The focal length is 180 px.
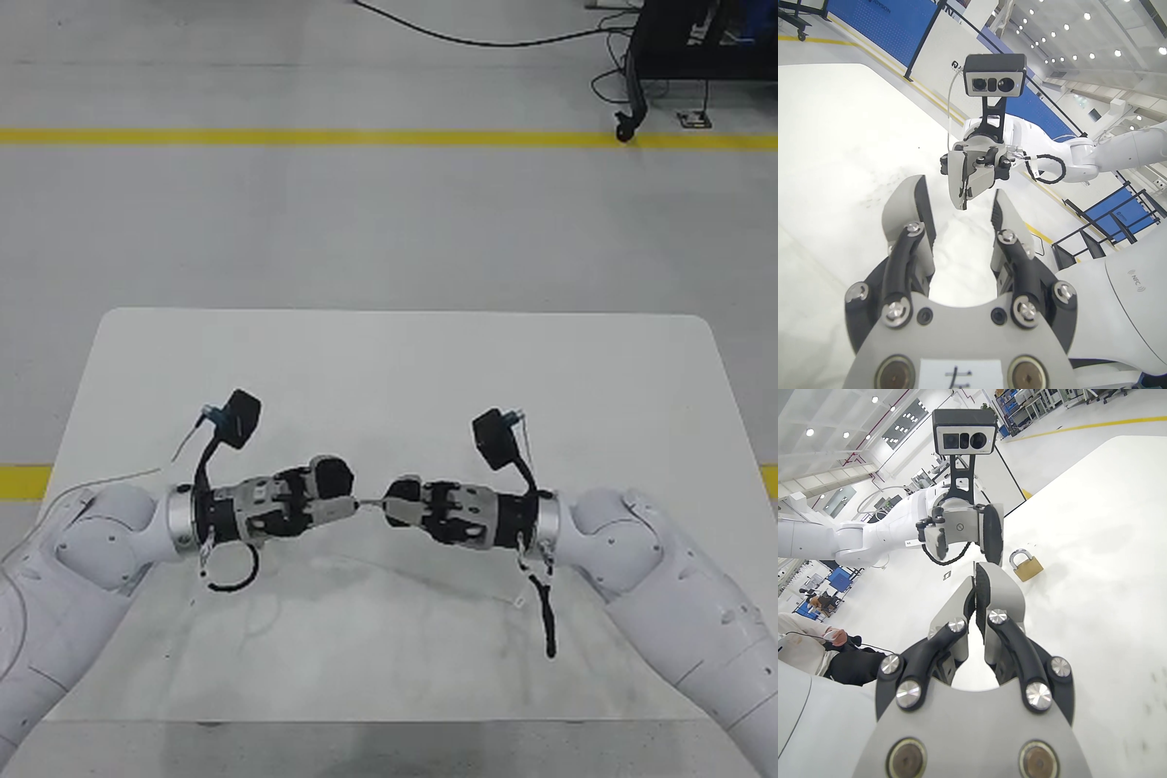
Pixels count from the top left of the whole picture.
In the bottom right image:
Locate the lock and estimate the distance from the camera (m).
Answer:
(1026, 566), 0.311 m

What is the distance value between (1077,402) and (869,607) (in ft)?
20.07

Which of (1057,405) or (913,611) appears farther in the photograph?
(1057,405)

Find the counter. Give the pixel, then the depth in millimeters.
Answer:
[1116, 536], 257 millimeters

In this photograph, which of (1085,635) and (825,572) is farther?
(825,572)

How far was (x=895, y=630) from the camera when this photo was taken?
2297 millimetres

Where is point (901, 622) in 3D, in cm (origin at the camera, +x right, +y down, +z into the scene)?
(-93.2, 51.8, 233.9)

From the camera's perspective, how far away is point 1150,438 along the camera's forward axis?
12.95 inches

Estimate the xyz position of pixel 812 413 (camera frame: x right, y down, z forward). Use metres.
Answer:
(-3.141, -3.329, 2.799)

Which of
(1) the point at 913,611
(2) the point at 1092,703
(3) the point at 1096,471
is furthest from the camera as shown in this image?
(1) the point at 913,611

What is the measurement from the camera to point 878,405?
13.206ft

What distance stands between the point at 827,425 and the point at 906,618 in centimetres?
482.4

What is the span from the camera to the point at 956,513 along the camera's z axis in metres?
0.20

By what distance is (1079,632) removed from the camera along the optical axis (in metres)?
0.21

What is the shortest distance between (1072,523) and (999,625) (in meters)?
0.34

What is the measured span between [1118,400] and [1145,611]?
417.7 cm

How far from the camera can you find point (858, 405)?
3.56 m

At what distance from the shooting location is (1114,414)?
6.959 feet

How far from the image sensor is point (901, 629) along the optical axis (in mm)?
2223
